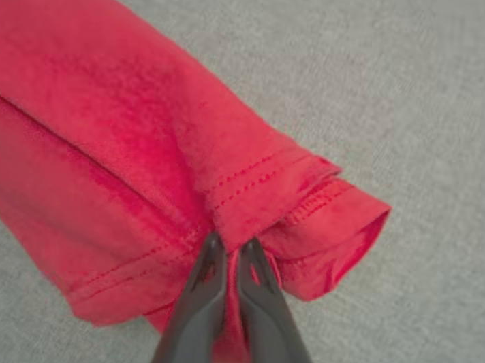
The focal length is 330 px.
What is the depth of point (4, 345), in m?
0.145
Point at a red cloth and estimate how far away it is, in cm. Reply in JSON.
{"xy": [97, 137], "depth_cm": 13.1}
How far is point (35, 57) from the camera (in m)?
0.138
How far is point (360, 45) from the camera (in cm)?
19.2
